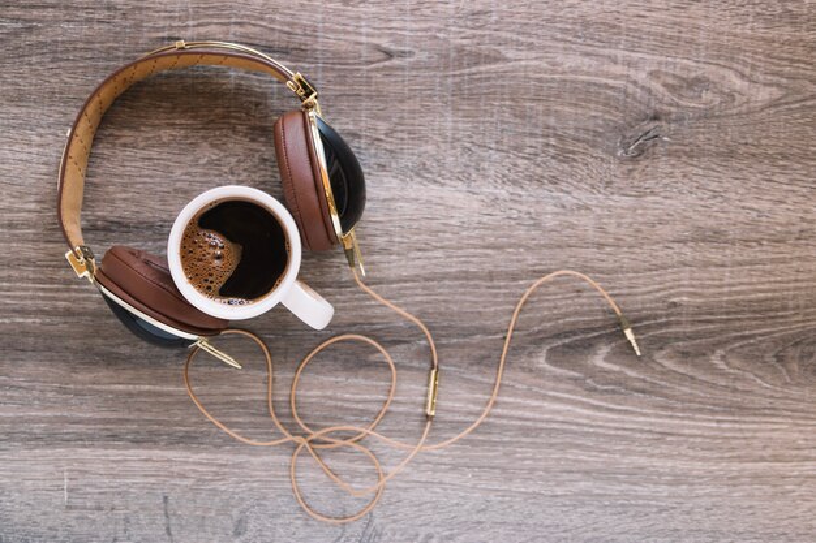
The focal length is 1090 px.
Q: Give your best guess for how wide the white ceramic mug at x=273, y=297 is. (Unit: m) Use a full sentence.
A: The width across the white ceramic mug at x=273, y=297 works out to 0.072m.
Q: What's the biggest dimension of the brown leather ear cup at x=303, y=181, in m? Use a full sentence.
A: The overall length of the brown leather ear cup at x=303, y=181 works out to 0.079m.
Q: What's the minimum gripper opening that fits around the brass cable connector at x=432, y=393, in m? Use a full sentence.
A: Measured across, the brass cable connector at x=432, y=393 comes to 0.006m.
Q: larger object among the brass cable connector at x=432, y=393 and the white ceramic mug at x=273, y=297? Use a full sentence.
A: In actual size, the bigger of the white ceramic mug at x=273, y=297 and the brass cable connector at x=432, y=393 is the white ceramic mug.
